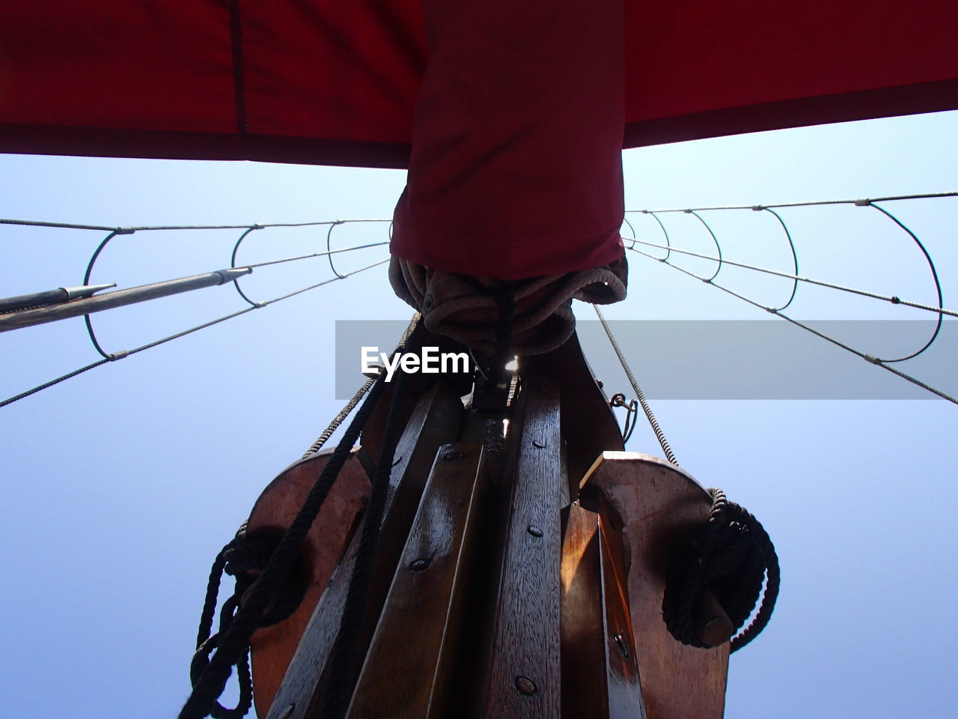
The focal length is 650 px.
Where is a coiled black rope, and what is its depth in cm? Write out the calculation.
Position in the image: (724, 574)
Opposite edges: (697, 646), (748, 512)
Apparent span = sqrt((748 - 697)**2 + (646 - 512)**2) = 143 px
Actual span ~ 25.0 cm
Depth = focal length * actual span / apparent span = 650 * 25.0 / 143 = 113.6 cm
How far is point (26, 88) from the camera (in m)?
1.556
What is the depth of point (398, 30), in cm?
158.1
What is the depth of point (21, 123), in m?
1.624
